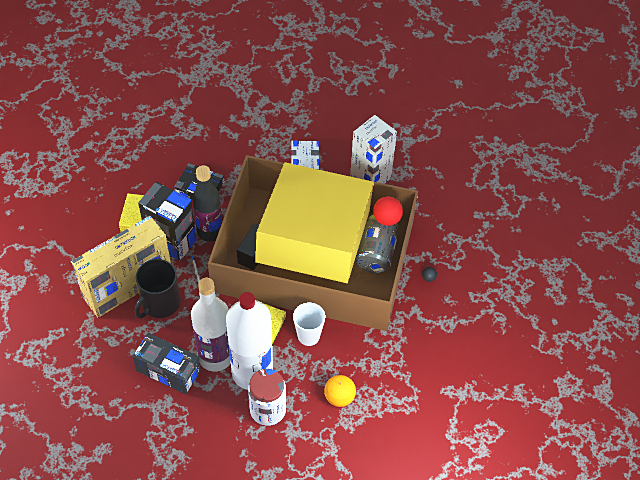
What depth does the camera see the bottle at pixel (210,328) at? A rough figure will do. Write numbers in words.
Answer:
Two hundred fifteen centimetres.
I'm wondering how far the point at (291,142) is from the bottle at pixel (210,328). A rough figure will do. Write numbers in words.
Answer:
Sixty-three centimetres.
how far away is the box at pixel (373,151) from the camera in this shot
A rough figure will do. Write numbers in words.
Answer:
Two hundred forty-three centimetres.
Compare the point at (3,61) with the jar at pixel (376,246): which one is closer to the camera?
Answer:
The jar at pixel (376,246).
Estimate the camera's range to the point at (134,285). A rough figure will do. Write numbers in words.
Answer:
Two hundred thirty-seven centimetres.
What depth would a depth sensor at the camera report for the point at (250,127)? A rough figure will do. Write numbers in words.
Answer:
Two hundred sixty-seven centimetres.
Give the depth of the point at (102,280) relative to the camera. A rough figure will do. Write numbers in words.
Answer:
Two hundred twenty-eight centimetres.
